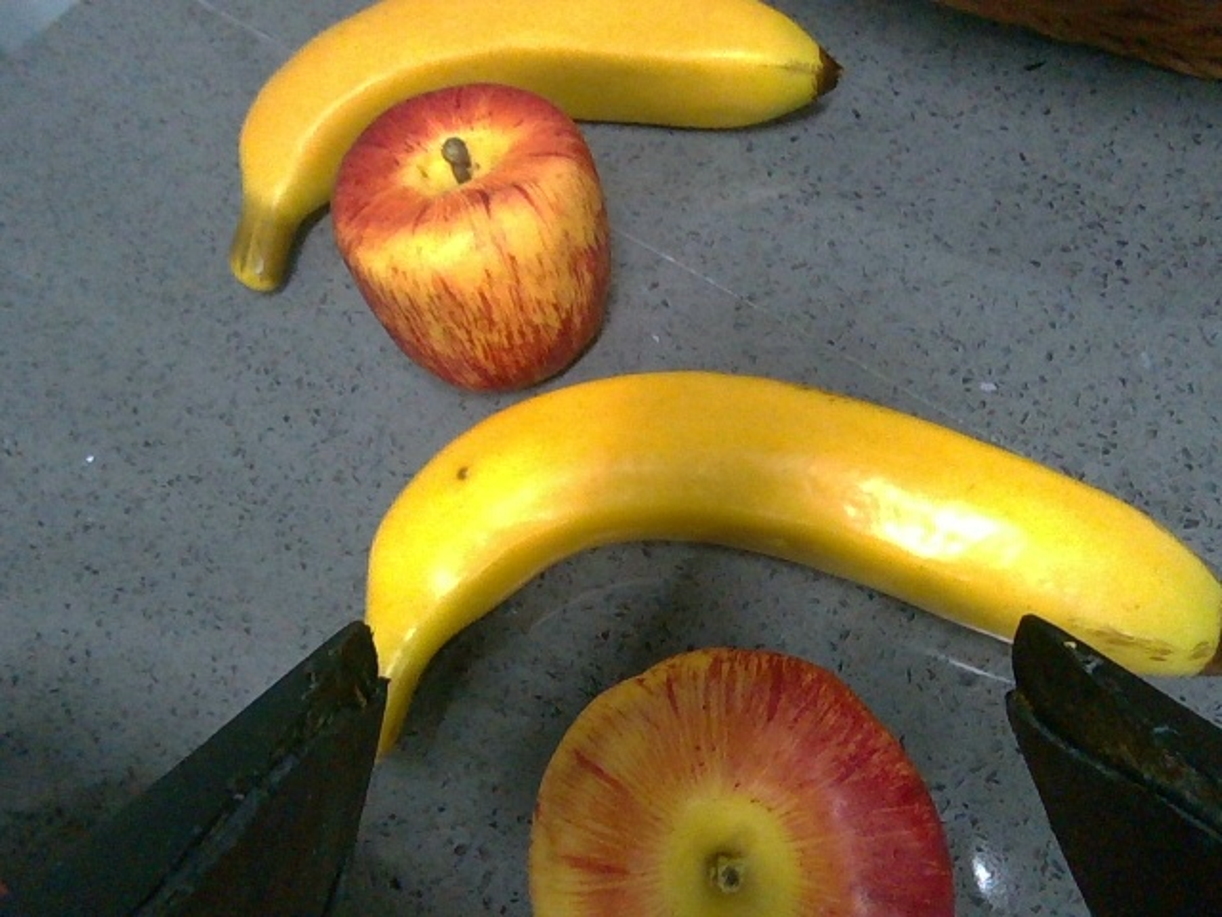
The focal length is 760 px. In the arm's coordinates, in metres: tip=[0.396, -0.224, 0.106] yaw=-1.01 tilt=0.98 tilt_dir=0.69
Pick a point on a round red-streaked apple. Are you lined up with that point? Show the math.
Round red-streaked apple: at (741, 803)
Where the gripper would land if lowered straight down: (690, 665)
Offset right in the picture ≈ 0.007 m
Offset up in the picture ≈ -0.021 m
Picture right, in the arm's axes = (cos(yaw), sin(yaw)) = (cos(-1.01), sin(-1.01)) = (0.532, -0.847)
Picture up, in the arm's axes = (-sin(yaw), cos(yaw)) = (0.847, 0.532)
Move = offset right * picture right + offset up * picture up = 0.007 * (0.532, -0.847) + (-0.021) * (0.847, 0.532) = (-0.014, -0.017) m
Target = tip + move = (0.396, -0.224) + (-0.014, -0.017) = (0.382, -0.241) m
Length of the move = sqrt((-0.014)^2 + (-0.017)^2) = 0.022 m
Lined up (within 0.02 m)? 0.022 >= 0.02, so no
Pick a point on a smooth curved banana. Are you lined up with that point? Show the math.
Smooth curved banana: at (764, 488)
Where the gripper would land if lowered straight down: (690, 665)
Offset right in the picture ≈ 0.015 m
Offset up in the picture ≈ 0.043 m
Picture right, in the arm's axes = (cos(yaw), sin(yaw)) = (cos(-1.01), sin(-1.01)) = (0.532, -0.847)
Picture up, in the arm's axes = (-sin(yaw), cos(yaw)) = (0.847, 0.532)
Move = offset right * picture right + offset up * picture up = 0.015 * (0.532, -0.847) + 0.043 * (0.847, 0.532) = (0.044, 0.010) m
Target = tip + move = (0.396, -0.224) + (0.044, 0.010) = (0.440, -0.214) m
Length of the move = sqrt(0.044^2 + 0.010^2) = 0.045 m
Lined up (within 0.02 m)? 0.045 >= 0.02, so no
